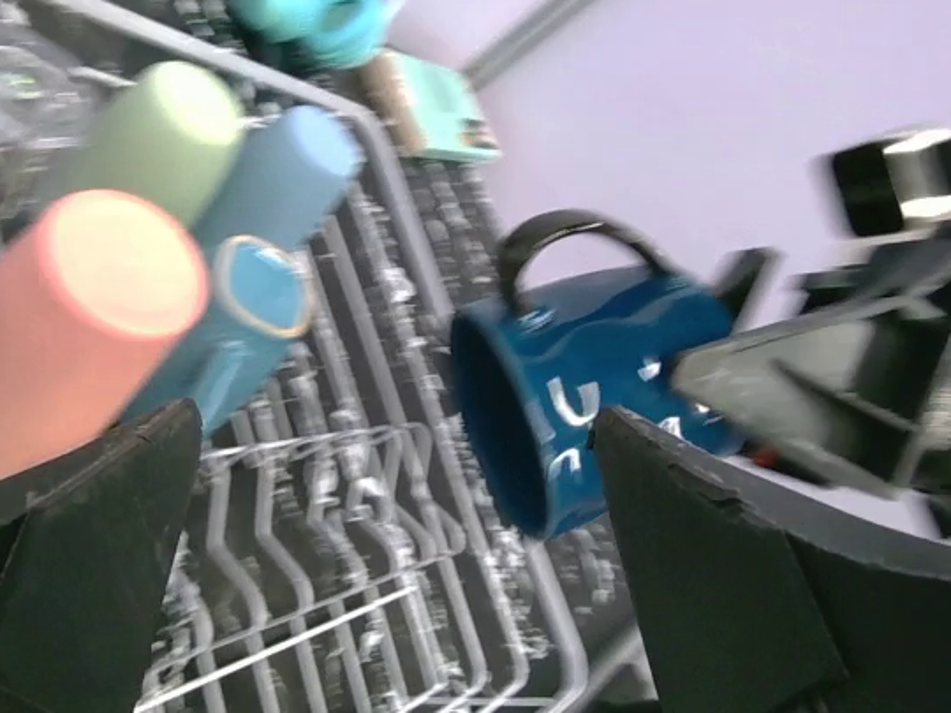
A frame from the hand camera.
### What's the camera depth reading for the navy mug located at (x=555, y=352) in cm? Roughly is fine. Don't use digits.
twenty-two centimetres

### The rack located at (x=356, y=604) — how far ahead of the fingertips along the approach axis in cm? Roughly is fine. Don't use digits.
seven centimetres

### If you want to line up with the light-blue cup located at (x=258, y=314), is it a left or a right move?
left

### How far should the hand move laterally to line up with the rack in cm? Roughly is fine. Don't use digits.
three centimetres to the left

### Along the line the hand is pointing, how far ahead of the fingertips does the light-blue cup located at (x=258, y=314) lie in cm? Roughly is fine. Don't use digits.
twelve centimetres

